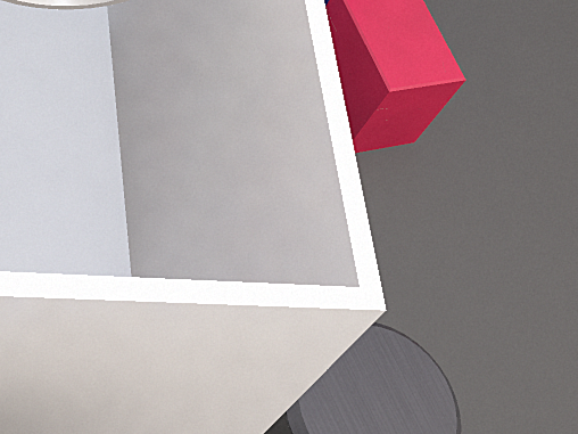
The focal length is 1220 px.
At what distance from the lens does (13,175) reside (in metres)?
0.580

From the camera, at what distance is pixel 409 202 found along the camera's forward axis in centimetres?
66.8

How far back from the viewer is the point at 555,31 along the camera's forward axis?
78.4cm

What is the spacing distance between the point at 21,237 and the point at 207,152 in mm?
128

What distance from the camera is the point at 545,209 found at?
2.306ft

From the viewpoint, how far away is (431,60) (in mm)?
638

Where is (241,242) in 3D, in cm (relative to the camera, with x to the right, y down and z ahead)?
(-1.7, 0.9, 44.2)

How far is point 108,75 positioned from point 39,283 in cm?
33.1

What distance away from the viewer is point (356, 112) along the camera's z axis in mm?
645

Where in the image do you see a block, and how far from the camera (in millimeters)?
(389, 63), 626 millimeters

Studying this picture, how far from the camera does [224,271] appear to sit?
0.457 metres

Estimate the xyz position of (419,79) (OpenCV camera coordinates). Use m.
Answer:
(0.067, -0.071, 0.628)

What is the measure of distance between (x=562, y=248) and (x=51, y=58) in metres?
0.301

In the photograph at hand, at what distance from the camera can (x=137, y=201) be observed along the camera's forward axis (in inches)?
22.65
